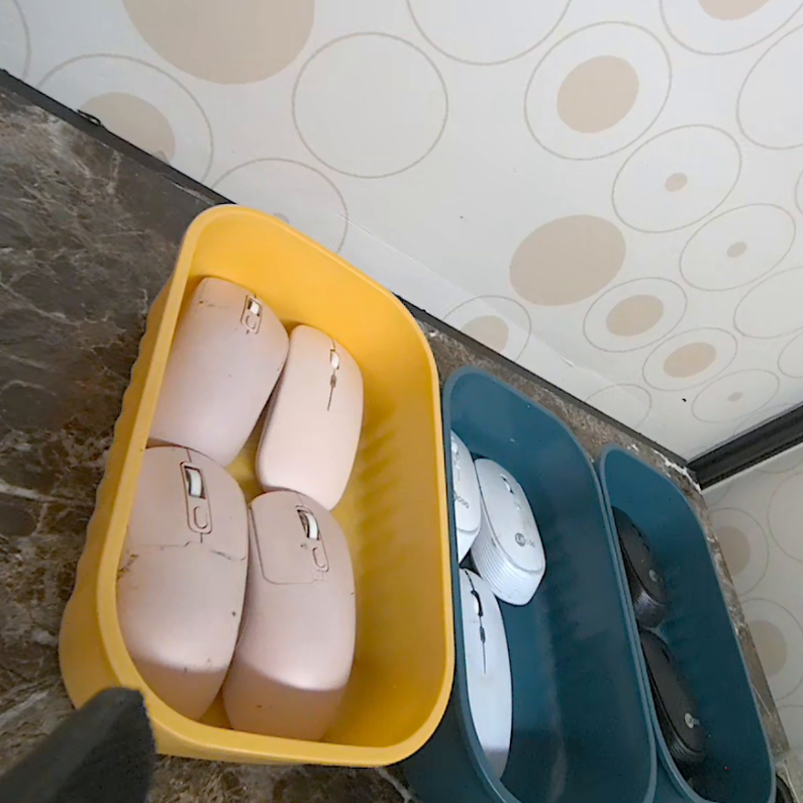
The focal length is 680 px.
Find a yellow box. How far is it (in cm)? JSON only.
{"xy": [391, 511], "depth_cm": 38.1}
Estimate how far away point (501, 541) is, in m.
0.45
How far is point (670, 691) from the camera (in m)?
0.52
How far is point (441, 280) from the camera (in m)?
0.59
